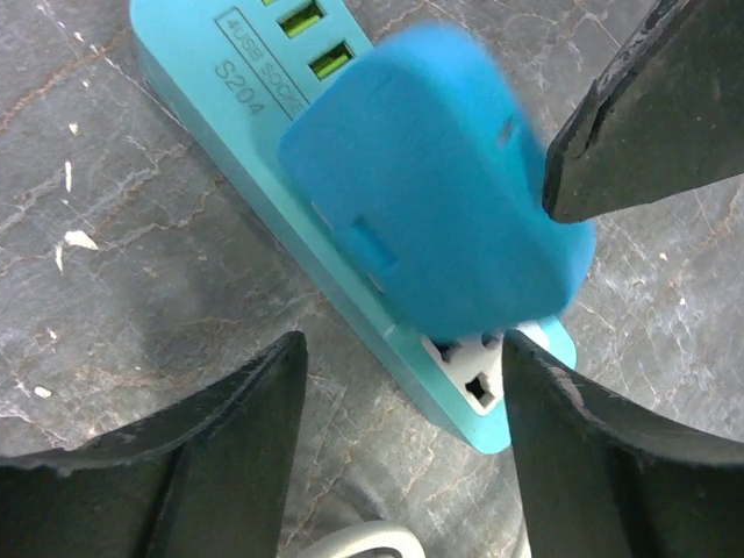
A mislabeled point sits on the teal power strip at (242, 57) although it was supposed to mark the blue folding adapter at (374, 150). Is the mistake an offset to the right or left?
left

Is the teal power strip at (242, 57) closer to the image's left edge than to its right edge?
yes

